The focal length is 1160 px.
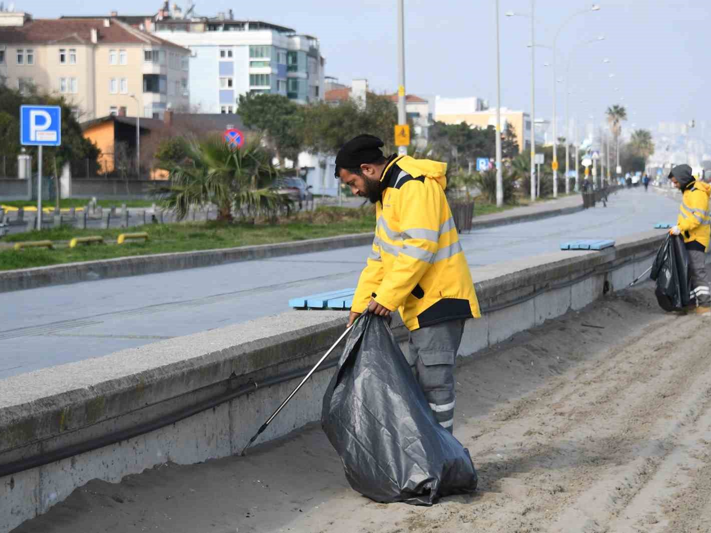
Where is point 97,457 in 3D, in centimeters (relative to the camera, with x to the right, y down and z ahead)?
(-117, 87, 525)

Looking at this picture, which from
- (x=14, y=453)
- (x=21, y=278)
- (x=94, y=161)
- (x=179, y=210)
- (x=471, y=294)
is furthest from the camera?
(x=94, y=161)

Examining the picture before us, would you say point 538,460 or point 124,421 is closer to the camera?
point 124,421

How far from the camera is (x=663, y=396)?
8.94 m

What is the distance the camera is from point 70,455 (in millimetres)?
5020

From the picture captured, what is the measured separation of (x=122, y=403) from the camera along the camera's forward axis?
17.3 ft

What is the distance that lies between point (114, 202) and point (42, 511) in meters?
54.0

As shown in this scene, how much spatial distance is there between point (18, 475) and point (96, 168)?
2653 inches

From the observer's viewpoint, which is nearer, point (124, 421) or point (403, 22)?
point (124, 421)

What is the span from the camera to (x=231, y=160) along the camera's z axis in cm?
2649

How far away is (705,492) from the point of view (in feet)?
19.8

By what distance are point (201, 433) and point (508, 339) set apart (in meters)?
5.56

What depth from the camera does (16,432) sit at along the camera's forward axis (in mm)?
4589

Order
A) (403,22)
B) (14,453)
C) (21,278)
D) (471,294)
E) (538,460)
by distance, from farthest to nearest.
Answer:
(403,22)
(21,278)
(538,460)
(471,294)
(14,453)

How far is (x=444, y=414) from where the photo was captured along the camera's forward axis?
5.79 meters

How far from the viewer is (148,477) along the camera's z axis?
5.60 meters

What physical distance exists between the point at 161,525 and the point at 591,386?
5.14 metres

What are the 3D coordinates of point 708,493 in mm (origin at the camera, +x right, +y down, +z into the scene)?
(1824, 1174, 6018)

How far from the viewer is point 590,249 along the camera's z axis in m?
14.6

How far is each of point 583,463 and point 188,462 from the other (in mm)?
2273

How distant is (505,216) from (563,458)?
33.6 metres

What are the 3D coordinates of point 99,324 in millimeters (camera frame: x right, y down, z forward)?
(-2558, 582, 11577)

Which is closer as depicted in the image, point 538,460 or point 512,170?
point 538,460
